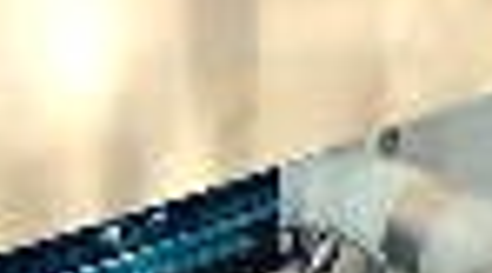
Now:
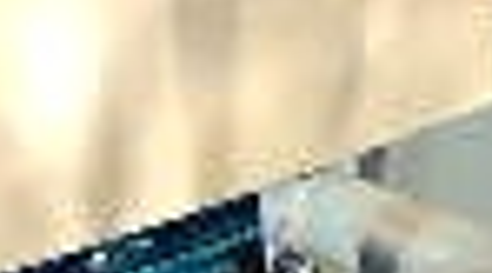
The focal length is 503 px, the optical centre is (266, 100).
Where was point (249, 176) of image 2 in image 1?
[271, 150]
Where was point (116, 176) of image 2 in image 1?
[132, 148]
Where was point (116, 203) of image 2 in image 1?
[132, 177]
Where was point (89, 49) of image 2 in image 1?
[108, 15]
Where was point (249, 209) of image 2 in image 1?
[270, 183]
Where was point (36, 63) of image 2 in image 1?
[51, 28]
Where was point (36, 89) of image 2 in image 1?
[51, 56]
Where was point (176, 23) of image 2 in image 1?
out of view
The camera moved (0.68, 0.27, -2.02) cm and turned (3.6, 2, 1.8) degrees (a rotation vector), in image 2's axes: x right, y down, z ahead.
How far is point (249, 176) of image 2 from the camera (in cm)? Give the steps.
Match in image 1: (271, 150)
Lens distortion: small
With the camera's turn undone = (271, 150) rotated by (-3.6, -2, -1.8) degrees = (255, 182)
Disparity in x = 255 − 249 = 6 px, too small to triangulate
Depth by eye ≈ 44.9 cm
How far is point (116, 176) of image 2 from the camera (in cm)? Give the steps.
Match in image 1: (132, 148)
Lens distortion: small
With the camera's turn undone = (132, 148) rotated by (-3.6, -2, -1.8) degrees = (114, 185)
Disparity in y = 185 − 176 = 9 px, too small to triangulate
Depth by eye ≈ 36.9 cm
